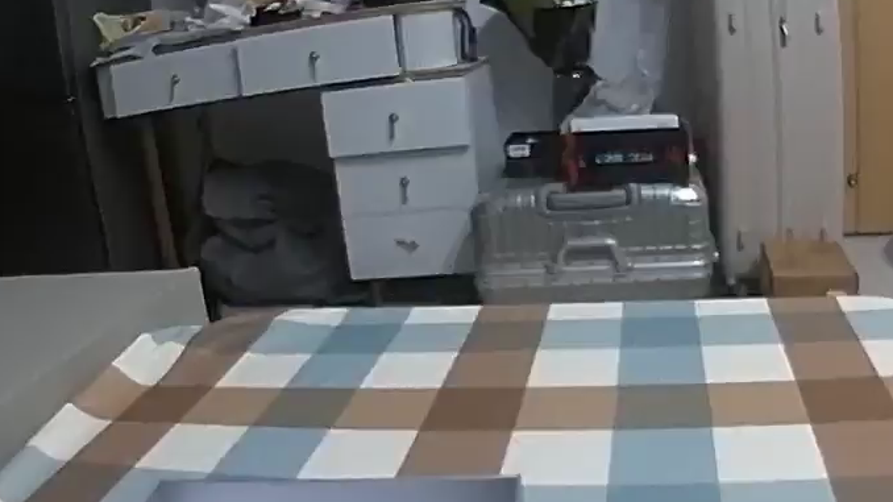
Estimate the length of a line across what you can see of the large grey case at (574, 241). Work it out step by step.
Real size: about 46.0 cm
Edges: (478, 241), (711, 241)
Size in the image = 711 - 478 = 233 px
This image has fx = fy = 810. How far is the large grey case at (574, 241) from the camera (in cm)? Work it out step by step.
Distance = focal length * real size / size in the image = 810 * 46.0 / 233 = 159.9 cm
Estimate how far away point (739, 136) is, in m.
1.650
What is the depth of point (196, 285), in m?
0.780
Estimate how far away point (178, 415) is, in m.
0.579
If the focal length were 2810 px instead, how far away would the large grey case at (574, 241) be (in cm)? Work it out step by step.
Distance = focal length * real size / size in the image = 2810 * 46.0 / 233 = 554.8 cm
